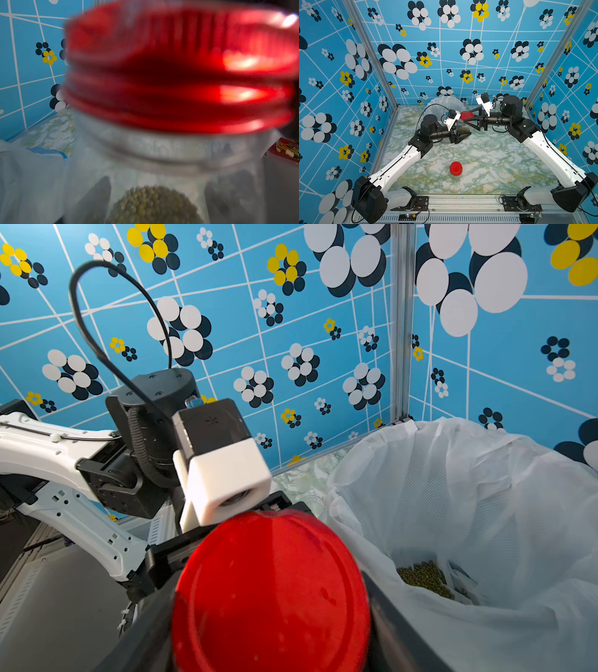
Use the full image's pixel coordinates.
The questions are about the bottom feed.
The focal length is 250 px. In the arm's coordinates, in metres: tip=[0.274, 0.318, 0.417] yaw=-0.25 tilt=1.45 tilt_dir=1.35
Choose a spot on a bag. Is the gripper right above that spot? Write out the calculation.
Bag: at (471, 495)
Where the gripper would land: (264, 586)
Gap right in the picture: about 0.242 m
Gap up in the picture: about 0.200 m
Picture right, in the arm's axes = (cos(yaw), sin(yaw)) = (cos(-0.25), sin(-0.25)) = (0.969, -0.247)
Picture up, in the arm's axes = (-sin(yaw), cos(yaw)) = (0.247, 0.969)
Move = gap right * picture right + gap up * picture up = 0.242 * (0.969, -0.247) + 0.200 * (0.247, 0.969) = (0.284, 0.134) m
Goal = tip + move = (0.274, 0.318) + (0.284, 0.134) = (0.558, 0.452) m
Length of the move = sqrt(0.284^2 + 0.134^2) = 0.314 m
Lined up (within 0.02 m)? 0.314 >= 0.02, so no
